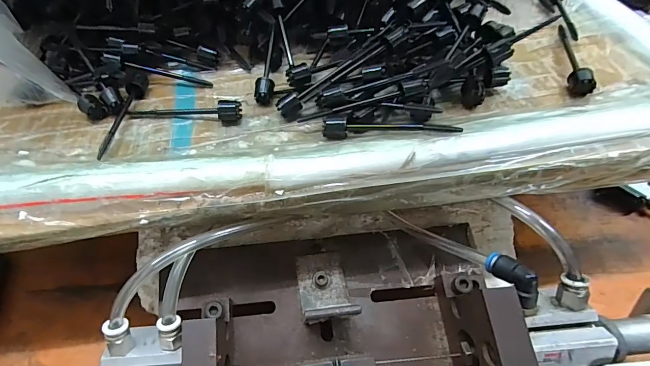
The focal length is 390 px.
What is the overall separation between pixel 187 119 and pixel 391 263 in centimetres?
19.2

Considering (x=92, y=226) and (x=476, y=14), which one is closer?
(x=92, y=226)

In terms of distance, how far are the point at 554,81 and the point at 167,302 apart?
1.050 feet

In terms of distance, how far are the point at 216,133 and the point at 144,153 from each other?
2.07 inches

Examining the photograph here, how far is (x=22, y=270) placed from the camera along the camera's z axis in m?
0.332

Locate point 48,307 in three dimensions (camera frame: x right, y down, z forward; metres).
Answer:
(-0.256, 0.115, 0.326)

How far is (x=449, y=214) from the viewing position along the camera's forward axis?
34.2 centimetres

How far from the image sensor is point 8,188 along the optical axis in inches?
8.63

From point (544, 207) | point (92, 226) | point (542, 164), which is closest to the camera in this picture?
point (92, 226)

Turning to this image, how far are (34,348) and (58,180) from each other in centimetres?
18.0

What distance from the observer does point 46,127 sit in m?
0.273

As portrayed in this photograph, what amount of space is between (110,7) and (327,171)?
253 millimetres

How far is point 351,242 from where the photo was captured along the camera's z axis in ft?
1.012

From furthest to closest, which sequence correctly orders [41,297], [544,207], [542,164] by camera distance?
[544,207] → [41,297] → [542,164]

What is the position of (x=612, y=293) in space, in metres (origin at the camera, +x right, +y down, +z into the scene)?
(0.244, 0.096, 0.360)

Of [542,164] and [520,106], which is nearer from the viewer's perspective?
[542,164]

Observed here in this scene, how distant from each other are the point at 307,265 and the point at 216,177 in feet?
0.350

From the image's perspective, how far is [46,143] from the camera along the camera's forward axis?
262 mm

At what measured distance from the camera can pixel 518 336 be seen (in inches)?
8.87

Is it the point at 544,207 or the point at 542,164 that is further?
the point at 544,207

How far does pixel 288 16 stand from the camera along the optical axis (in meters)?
0.332

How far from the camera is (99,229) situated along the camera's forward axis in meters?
0.224

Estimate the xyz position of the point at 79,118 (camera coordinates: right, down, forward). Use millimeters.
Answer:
(-190, -50, 279)
